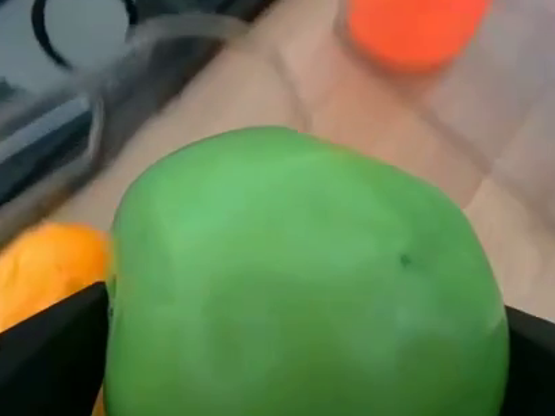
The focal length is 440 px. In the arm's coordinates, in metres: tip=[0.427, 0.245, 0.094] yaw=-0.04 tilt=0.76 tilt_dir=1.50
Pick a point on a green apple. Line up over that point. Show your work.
Green apple: pixel (303, 296)
Spot straight below the gripper: (265, 295)
Error right in the picture: about 0.001 m
Error up in the picture: about -0.011 m
Picture right, in the arm's axes = (cos(yaw), sin(yaw)) = (cos(-0.04), sin(-0.04)) = (0.999, -0.040)
Picture up, in the arm's axes = (-sin(yaw), cos(yaw)) = (0.040, 0.999)
Move = error right * picture right + error up * picture up = 0.001 * (0.999, -0.040) + (-0.011) * (0.040, 0.999) = (0.001, -0.011) m
Goal = tip + move = (0.427, 0.245) + (0.001, -0.011) = (0.428, 0.234) m
Length of the move = sqrt(0.001^2 + (-0.011)^2) = 0.011 m
Already lined up (within 0.02 m)? 0.011 < 0.02, so yes
